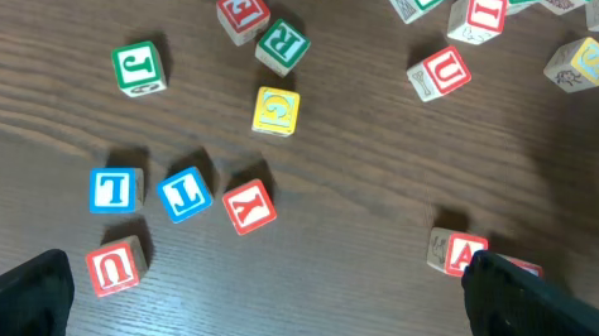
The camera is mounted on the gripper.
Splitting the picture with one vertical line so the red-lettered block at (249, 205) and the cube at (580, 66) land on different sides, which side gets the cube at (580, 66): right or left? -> right
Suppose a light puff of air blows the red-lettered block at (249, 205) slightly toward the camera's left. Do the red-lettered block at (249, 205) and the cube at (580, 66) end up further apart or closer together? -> further apart
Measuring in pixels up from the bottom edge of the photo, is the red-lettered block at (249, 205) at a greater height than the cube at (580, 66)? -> no
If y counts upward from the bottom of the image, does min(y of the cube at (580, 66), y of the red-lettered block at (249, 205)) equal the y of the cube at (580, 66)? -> no
